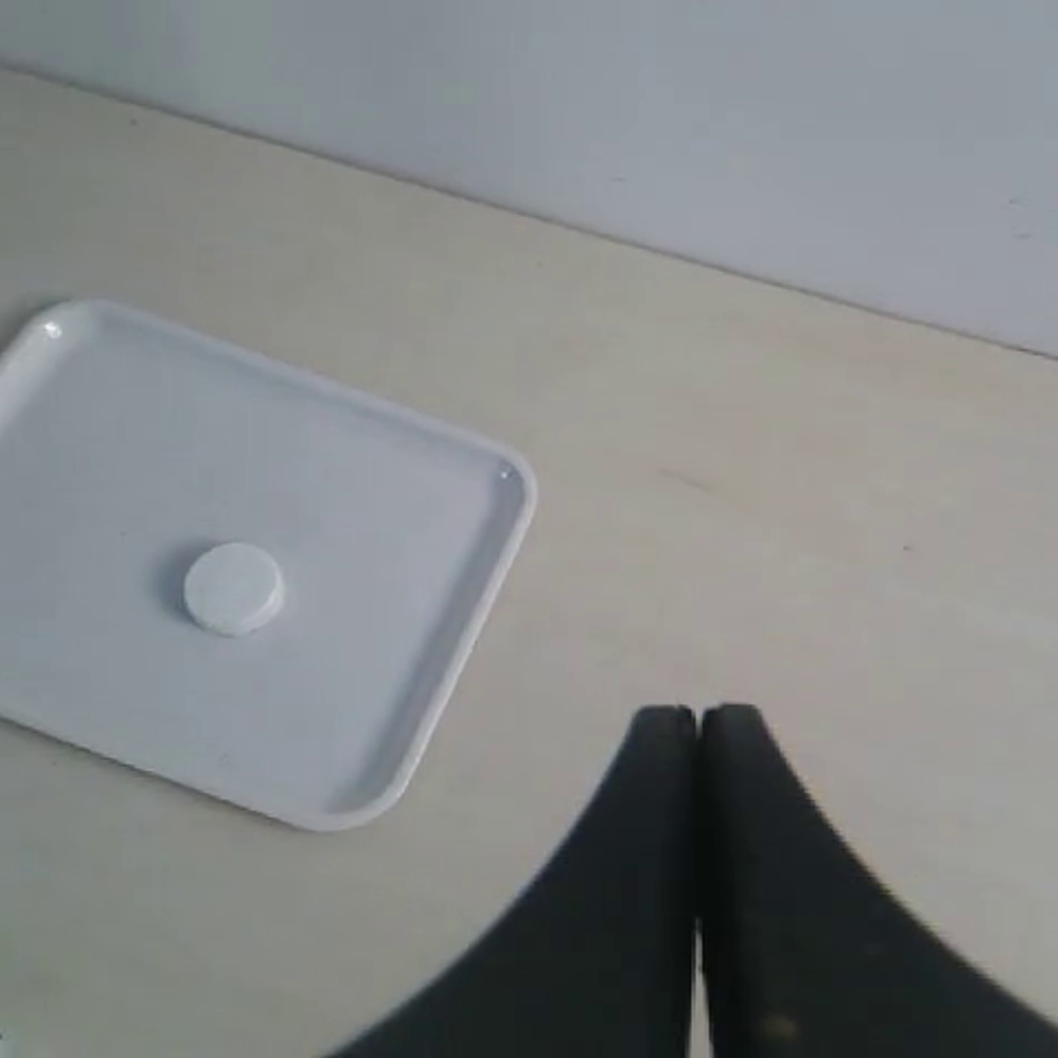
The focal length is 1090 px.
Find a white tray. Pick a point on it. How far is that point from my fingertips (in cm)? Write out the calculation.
Where the fingertips would meet: at (702, 792), depth: about 12.0 cm
White tray: at (149, 445), depth: about 53.1 cm
Forward = object depth - fingertip depth = 53.1 - 12.0 = 41.1 cm
Right of the fingertips: about -26.3 cm
Down from the fingertips: about -5.4 cm
Straight-line distance = sqrt(forward^2 + right^2 + down^2) = sqrt(41.1^2 + (-26.3)^2 + (-5.4)^2) = 49.1 cm
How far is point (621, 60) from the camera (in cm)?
48.1
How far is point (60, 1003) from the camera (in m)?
0.418
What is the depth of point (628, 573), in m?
0.532
